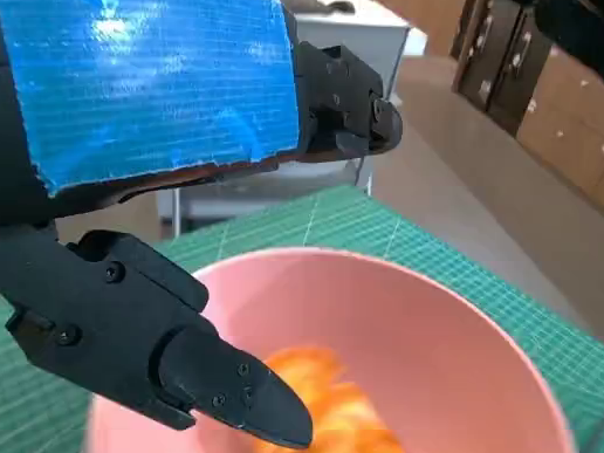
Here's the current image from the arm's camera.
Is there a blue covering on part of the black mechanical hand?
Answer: Yes, there is.
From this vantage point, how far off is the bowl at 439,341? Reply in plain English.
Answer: 25.4 cm.
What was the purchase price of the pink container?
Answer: The photo cannot show that.
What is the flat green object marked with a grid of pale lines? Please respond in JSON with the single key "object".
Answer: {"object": "cutting mat"}
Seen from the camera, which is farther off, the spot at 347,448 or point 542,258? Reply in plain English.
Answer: The farther one is point 542,258.
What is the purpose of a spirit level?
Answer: A spirit level is used to check whether a surface is horizontal or vertical.
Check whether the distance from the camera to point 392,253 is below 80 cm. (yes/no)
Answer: yes
